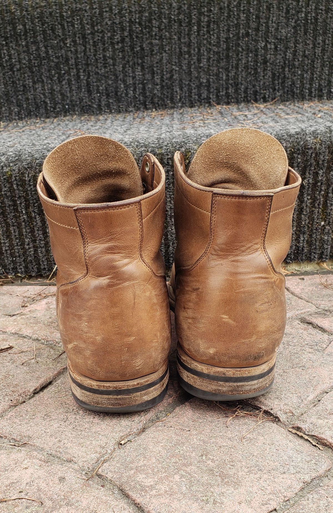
So how far away from us is the tan leather boot at (108, 271) in this picture, in inches? Leave out the unit.
18.5

